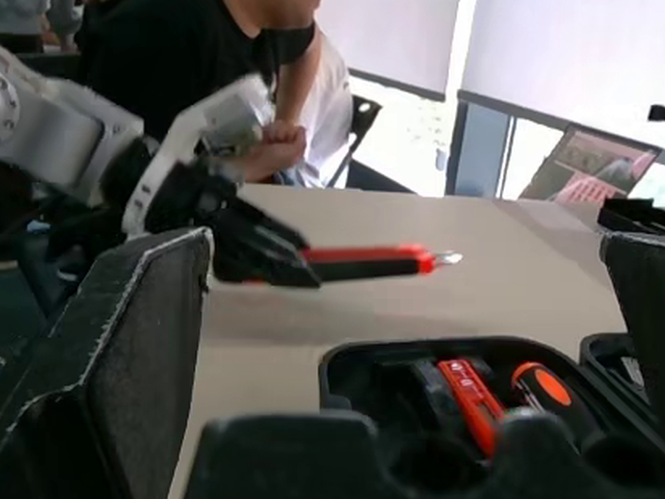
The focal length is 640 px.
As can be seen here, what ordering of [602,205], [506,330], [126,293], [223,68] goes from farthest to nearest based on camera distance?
1. [223,68]
2. [602,205]
3. [506,330]
4. [126,293]

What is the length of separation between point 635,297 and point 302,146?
3.146 feet

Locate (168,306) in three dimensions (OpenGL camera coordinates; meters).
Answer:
(-0.021, -0.007, -0.083)

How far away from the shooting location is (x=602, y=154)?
1.076 m

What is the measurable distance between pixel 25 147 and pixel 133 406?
1.096ft

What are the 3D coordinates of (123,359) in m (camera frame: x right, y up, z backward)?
(-0.021, -0.011, -0.067)

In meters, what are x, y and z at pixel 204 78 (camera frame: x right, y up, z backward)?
(-0.181, 0.245, -0.909)

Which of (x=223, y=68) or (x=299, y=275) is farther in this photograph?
(x=223, y=68)

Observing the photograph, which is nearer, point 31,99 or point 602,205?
point 31,99

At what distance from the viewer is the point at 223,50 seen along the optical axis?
0.929 metres

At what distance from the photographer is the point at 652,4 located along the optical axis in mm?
1161

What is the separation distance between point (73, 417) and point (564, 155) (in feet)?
4.041

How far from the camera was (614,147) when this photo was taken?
104.9 centimetres

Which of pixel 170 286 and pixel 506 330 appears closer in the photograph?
pixel 170 286

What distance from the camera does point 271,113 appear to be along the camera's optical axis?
378 mm

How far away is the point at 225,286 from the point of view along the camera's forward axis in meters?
0.451

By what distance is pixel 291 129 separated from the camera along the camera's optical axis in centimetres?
101.8

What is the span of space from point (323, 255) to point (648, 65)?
1.049 m

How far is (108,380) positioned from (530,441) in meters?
0.040

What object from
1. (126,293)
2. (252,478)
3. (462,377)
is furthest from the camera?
(462,377)

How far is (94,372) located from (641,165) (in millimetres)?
1075

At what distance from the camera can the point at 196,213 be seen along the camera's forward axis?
369 millimetres

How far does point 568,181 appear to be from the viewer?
1157mm
